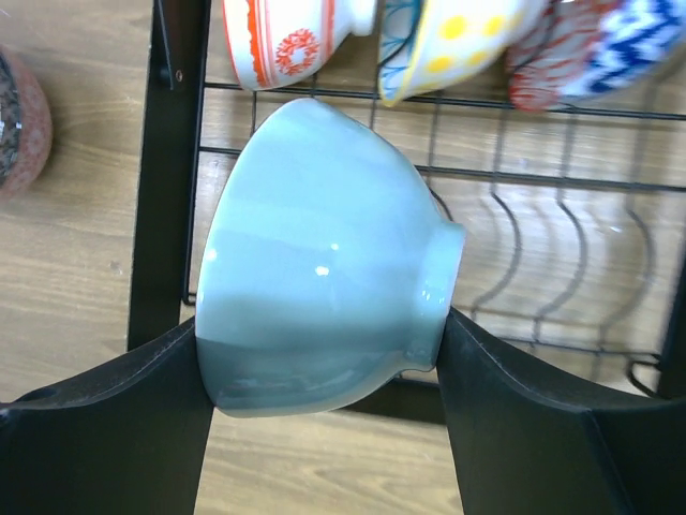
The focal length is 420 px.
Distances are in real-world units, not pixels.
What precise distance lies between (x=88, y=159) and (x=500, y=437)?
0.312m

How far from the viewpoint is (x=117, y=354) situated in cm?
30.1

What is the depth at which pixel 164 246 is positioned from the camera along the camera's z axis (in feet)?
0.766

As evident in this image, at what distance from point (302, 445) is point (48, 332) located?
0.205m

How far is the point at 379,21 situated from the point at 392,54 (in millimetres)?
32

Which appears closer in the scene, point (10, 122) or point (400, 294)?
point (400, 294)

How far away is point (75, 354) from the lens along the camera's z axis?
1.005ft

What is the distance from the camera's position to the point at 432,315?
12.1 cm

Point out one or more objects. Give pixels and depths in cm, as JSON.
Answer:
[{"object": "orange-patterned bowl", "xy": [284, 38], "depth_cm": 17.4}, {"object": "mint-green bowl", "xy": [322, 290], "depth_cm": 11.1}]

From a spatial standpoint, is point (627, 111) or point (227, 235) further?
point (627, 111)

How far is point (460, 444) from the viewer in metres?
0.113

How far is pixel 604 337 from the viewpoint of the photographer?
0.821ft

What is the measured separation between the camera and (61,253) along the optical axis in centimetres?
29.9

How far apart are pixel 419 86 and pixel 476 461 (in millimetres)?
145

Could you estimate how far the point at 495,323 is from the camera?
25.9cm

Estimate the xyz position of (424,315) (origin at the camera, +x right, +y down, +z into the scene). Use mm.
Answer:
(23, 16, 121)

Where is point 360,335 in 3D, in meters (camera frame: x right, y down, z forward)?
(0.004, 0.021, 0.116)

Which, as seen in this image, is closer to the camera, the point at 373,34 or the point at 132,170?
the point at 373,34
